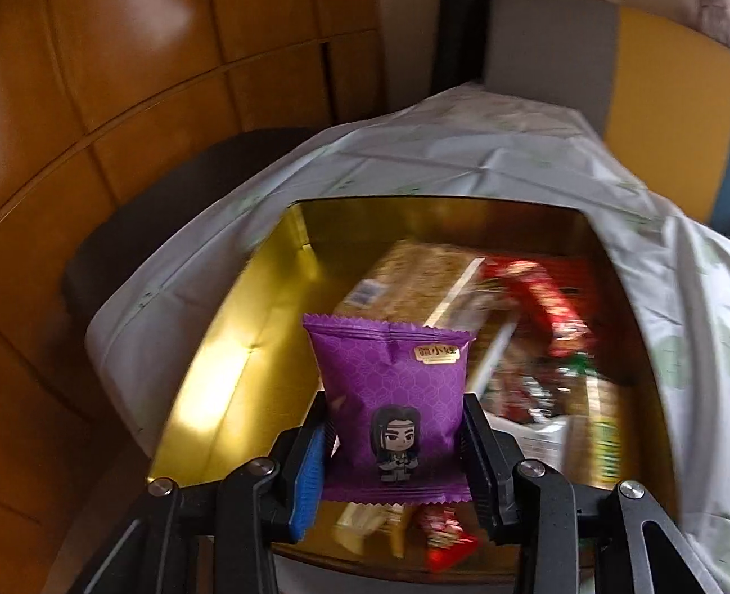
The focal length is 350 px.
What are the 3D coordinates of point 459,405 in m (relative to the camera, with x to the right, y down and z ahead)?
(0.027, 0.032, 0.096)

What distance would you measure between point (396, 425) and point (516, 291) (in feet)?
0.531

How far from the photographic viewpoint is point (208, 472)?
0.190 metres

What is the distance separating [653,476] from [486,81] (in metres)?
1.006

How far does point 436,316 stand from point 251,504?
177 millimetres

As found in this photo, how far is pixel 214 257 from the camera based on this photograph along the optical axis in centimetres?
35.5

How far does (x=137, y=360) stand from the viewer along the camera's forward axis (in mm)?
269

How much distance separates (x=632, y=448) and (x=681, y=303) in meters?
0.189

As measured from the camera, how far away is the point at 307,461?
8.1cm

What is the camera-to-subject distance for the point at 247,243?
14.17 inches

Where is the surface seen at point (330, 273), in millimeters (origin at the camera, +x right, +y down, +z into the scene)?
(-31, -21, 310)

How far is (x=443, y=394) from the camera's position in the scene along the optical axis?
9.3 cm

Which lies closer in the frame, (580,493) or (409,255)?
(580,493)

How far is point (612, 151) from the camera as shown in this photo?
689mm

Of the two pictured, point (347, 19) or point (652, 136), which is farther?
point (347, 19)

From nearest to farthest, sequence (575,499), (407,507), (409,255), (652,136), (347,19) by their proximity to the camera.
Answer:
(575,499), (407,507), (409,255), (652,136), (347,19)

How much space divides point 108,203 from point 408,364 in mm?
750

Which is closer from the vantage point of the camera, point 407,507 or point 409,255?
point 407,507

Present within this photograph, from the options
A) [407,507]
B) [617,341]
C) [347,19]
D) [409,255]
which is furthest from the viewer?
[347,19]

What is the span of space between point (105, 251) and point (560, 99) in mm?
1078

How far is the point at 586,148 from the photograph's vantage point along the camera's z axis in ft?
1.431

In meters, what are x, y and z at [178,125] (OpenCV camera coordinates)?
(-0.432, -0.389, 0.634)

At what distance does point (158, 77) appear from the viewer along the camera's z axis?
0.536m
